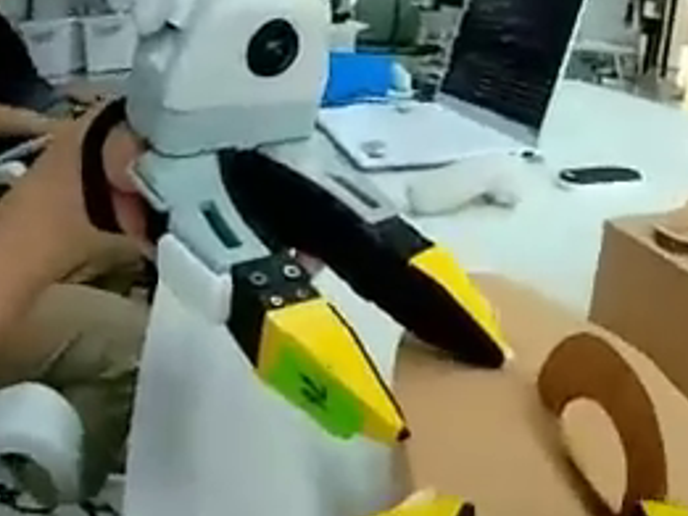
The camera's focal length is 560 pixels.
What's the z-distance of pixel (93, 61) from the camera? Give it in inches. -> 78.7 inches
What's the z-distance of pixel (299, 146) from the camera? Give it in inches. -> 9.1 inches
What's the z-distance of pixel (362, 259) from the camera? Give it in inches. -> 8.3 inches
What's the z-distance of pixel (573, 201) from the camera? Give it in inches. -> 21.9 inches
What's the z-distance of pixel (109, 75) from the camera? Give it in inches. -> 78.6 inches
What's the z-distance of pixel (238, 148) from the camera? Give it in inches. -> 8.5 inches
